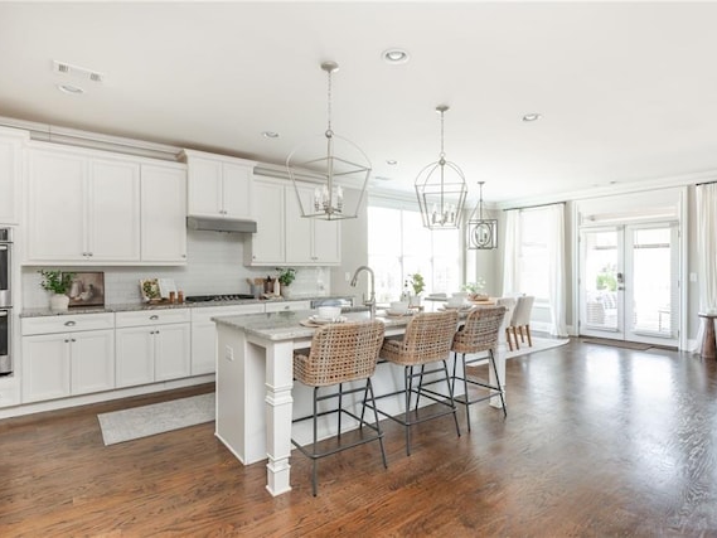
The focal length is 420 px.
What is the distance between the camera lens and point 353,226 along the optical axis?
6688 millimetres

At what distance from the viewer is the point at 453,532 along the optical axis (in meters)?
2.10

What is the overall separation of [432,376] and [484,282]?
15.9 feet

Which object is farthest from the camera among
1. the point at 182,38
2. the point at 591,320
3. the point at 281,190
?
the point at 591,320

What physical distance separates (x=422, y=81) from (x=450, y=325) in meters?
1.86

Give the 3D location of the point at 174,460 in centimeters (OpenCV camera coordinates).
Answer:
(-125, 131, 295)

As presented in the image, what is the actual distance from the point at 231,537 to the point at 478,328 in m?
2.23

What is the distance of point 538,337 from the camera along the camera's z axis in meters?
7.66

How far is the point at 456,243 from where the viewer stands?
8.59 metres

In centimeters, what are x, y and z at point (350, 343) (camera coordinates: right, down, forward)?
(-4, 46, 262)

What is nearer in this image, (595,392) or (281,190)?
(595,392)

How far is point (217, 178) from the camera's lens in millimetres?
4946

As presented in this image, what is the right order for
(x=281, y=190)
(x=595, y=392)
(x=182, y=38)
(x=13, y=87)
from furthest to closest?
(x=281, y=190) > (x=595, y=392) > (x=13, y=87) > (x=182, y=38)

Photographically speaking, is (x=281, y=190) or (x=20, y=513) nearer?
(x=20, y=513)

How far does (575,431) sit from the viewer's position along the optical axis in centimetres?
331

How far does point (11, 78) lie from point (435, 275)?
658 cm

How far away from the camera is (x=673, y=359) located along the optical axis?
5.74 meters

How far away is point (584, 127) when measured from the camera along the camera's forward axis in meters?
4.19

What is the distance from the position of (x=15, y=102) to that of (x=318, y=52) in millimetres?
2787

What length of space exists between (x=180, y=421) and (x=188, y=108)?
270 centimetres

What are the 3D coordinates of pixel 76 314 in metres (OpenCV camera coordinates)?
(-2.56, 0.41, 3.97)

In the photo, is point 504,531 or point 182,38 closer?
point 504,531

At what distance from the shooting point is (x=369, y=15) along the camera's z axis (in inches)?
93.1
